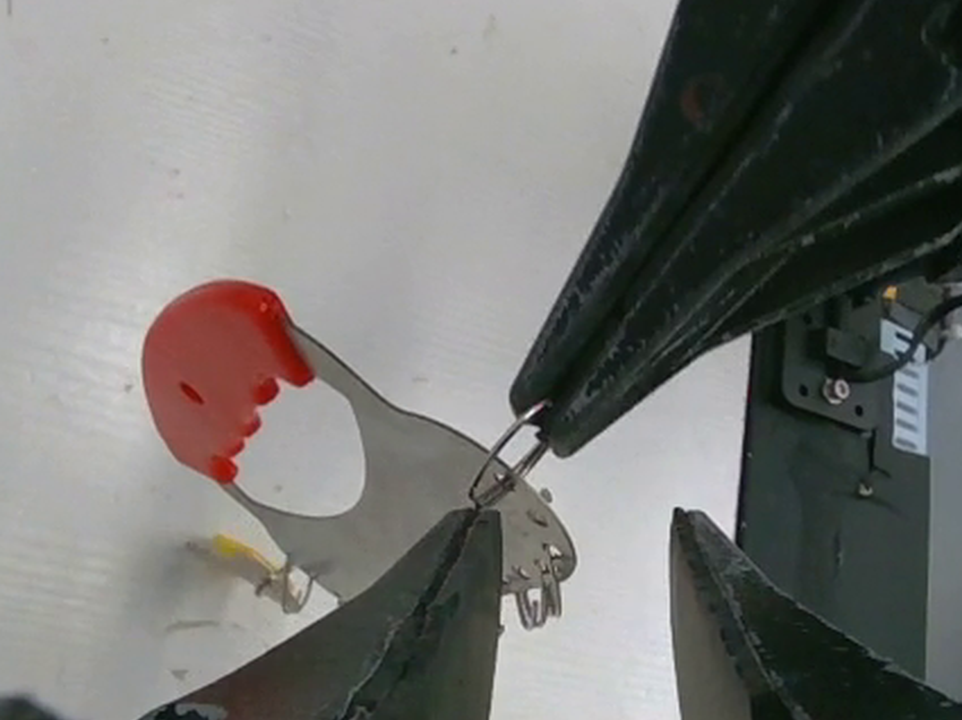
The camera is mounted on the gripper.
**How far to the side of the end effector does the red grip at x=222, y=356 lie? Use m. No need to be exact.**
Left: 0.07 metres

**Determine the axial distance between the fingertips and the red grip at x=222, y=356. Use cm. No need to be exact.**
Approx. 5 centimetres

